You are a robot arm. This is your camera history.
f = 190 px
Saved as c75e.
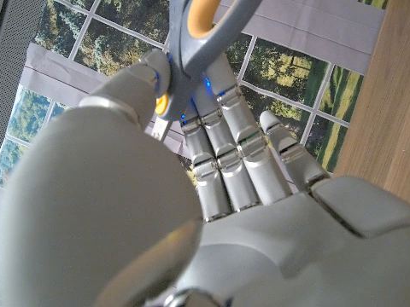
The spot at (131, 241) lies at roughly 3.8 cm from the camera.
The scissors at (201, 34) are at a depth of 8.9 cm.
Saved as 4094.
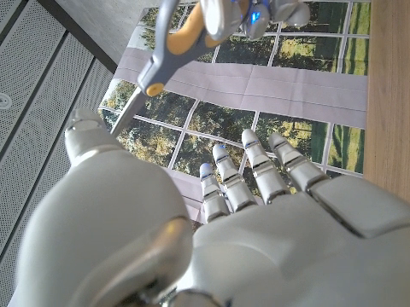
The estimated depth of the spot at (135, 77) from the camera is 71.0 cm.
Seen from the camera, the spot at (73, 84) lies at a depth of 133.2 cm.
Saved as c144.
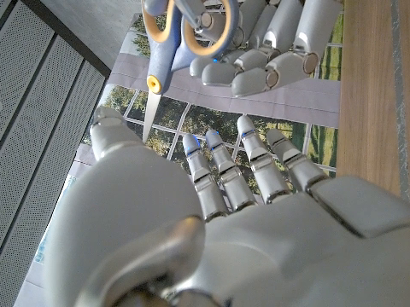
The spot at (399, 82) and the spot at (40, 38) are 163.9 cm apart.
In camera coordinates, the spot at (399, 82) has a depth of 27.0 cm.
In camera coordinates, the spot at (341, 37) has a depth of 60.5 cm.
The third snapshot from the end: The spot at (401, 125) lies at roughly 26.8 cm from the camera.
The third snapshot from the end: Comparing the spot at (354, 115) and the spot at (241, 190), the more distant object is the spot at (354, 115).
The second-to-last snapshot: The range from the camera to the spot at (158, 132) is 60.3 cm.
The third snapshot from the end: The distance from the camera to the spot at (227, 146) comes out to 11.8 cm.
